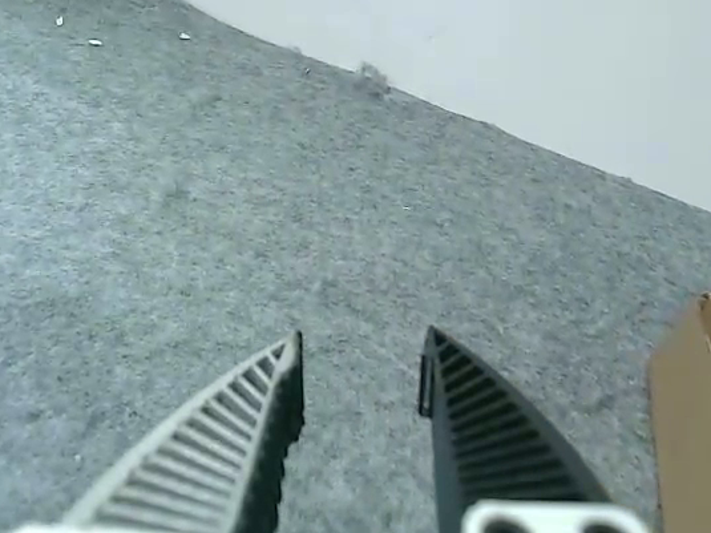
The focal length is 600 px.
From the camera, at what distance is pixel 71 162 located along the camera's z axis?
337 mm

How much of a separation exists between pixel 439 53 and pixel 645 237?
0.200 metres

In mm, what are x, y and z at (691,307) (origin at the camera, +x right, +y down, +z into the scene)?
(151, 18, 267)

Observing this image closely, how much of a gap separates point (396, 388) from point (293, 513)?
0.233 feet

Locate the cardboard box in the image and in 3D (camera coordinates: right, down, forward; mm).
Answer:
(690, 388), at (138, 50, 247)

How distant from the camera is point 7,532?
7.61 inches

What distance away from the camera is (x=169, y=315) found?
0.884ft

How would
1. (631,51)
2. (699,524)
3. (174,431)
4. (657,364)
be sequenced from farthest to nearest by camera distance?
(631,51) > (657,364) > (699,524) > (174,431)

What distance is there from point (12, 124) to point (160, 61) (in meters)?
0.124

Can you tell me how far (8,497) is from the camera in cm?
20.1

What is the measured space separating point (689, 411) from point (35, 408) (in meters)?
0.254

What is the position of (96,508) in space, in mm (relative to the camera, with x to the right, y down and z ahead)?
(-35, 32, 82)

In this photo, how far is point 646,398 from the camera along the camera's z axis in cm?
28.5

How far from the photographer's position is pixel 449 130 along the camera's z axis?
447 mm

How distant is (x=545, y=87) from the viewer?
0.431 metres

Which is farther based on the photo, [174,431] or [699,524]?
[699,524]

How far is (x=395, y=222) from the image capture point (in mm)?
350

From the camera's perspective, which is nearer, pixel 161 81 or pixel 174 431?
pixel 174 431
